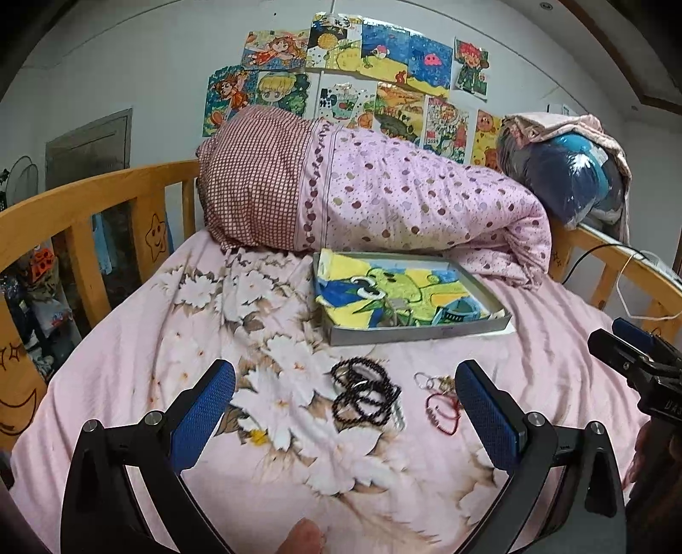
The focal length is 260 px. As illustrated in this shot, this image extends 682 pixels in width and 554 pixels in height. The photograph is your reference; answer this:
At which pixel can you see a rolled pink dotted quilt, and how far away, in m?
(384, 200), 0.528 m

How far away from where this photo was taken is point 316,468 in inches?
7.54

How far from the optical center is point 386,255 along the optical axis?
23.05 inches

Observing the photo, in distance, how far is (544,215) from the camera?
522 millimetres

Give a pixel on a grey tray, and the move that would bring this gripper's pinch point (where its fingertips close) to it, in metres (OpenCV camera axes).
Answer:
[420, 333], offset (0.117, 0.035, 0.244)

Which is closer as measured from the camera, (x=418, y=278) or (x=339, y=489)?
(x=339, y=489)

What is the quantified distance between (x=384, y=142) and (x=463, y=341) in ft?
1.763

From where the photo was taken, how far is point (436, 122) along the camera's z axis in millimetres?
1097

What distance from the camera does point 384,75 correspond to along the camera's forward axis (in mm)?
951

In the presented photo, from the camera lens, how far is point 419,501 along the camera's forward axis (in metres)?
0.165

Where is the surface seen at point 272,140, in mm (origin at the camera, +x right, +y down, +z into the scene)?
(-166, -350, 540)

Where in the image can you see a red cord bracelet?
(443, 411)

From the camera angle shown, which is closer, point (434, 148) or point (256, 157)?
point (256, 157)

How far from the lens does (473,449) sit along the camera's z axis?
0.216 m

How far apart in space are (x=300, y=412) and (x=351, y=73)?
1.333 meters

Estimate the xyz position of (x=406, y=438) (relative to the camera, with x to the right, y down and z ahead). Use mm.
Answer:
(66, 155, 231)

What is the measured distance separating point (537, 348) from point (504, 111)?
58.77 inches

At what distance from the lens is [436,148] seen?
117.2 centimetres

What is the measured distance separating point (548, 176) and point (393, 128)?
800 mm

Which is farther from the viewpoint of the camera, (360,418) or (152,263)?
(152,263)
